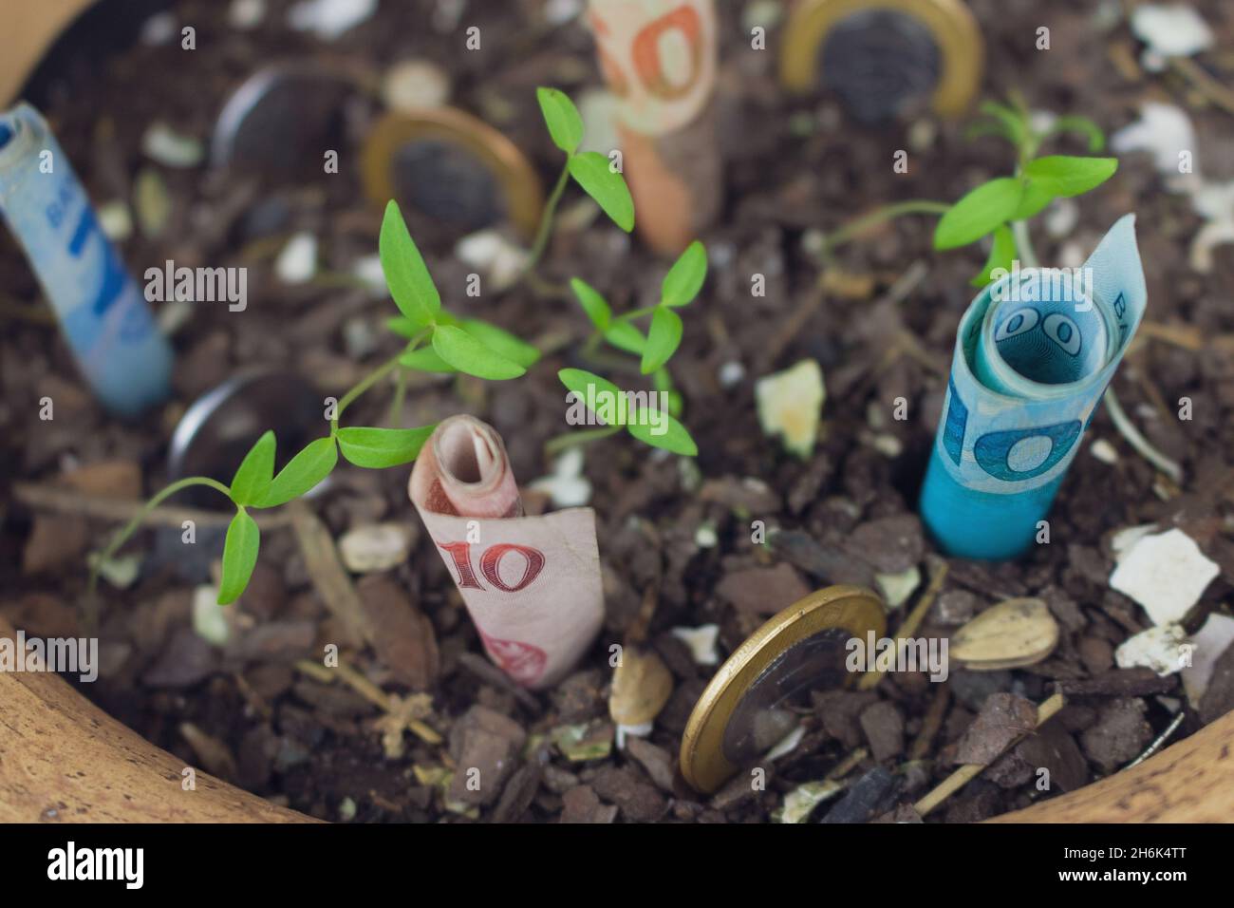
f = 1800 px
What is the distance between the camera and the spot at pixel x=993, y=482?
[A] 19.0 centimeters
[B] 31.3 centimeters
[A]
Guess how far the gold coin in soil at x=774, y=682 is from the lens.
[A] 37.8 centimeters
[B] 18.9 centimeters
[B]
What's the distance from my viewpoint to the rolled beige banknote at x=509, y=554?
[A] 18.2 centimeters
[B] 31.9 centimeters
[A]
Which sits further from the lens, the rolled blue banknote at x=1027, y=395 or the spot at pixel x=918, y=564?
[A] the rolled blue banknote at x=1027, y=395
[B] the spot at pixel x=918, y=564
[B]
Compute the depth of the spot at pixel x=923, y=357 in camera coordinates.
[A] 13.6 centimeters
[B] 22.6 centimeters
[C] 8.2 centimeters
[B]
Does the spot at pixel x=15, y=10 fall at a range of less than 20 centimeters from the camera?
[A] Yes
[B] No
[B]
What's the distance between the rolled beige banknote at x=509, y=554 and the rolled blue banknote at x=1027, y=395?
[A] 3.4 centimeters
[B] 5.4 centimeters
[B]
